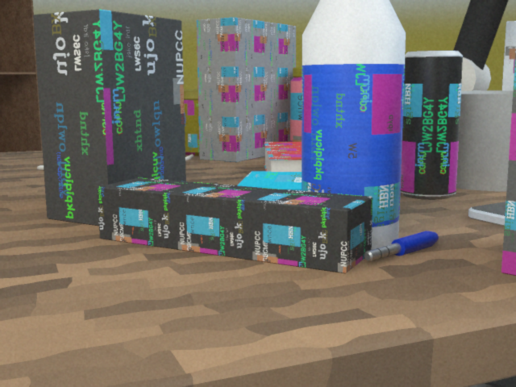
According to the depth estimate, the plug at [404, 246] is 38.9 cm from the camera.
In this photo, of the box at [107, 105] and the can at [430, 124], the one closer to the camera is the box.
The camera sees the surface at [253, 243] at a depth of 38.3 cm.
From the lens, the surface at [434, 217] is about 50.3 cm away.
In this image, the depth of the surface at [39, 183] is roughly 68.6 cm.
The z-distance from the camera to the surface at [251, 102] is 86.8 cm.
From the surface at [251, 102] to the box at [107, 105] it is 42.4 cm.
